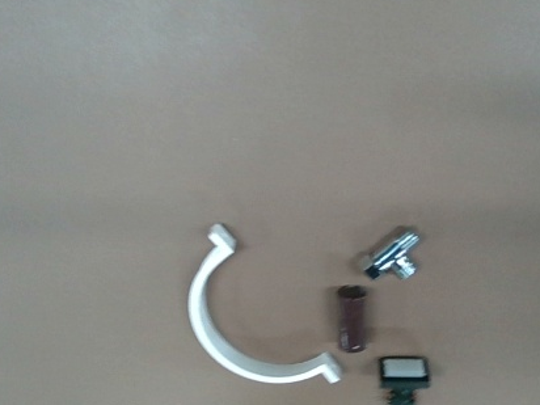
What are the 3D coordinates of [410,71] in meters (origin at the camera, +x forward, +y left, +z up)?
(0.433, -0.120, 0.111)

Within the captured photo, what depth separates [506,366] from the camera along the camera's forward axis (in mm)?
495

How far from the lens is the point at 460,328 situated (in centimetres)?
49.0

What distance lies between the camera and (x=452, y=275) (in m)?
0.48

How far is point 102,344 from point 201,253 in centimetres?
15.9

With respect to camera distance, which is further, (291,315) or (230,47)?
(291,315)

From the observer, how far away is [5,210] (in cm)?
52.7

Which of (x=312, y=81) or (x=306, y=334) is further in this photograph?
(x=306, y=334)

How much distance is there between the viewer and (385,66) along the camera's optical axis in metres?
0.43

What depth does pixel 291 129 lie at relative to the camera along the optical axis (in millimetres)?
461

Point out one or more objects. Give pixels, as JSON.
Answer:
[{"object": "half-ring", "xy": [216, 345]}]

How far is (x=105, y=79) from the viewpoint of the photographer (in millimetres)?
475

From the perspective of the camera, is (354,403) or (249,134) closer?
(249,134)

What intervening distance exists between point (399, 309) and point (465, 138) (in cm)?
17.9

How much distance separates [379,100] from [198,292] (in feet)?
0.82

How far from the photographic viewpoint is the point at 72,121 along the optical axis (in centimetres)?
49.0

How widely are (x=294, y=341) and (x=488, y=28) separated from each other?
34.5 cm

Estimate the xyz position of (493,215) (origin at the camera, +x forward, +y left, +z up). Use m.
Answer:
(0.455, -0.208, -0.012)
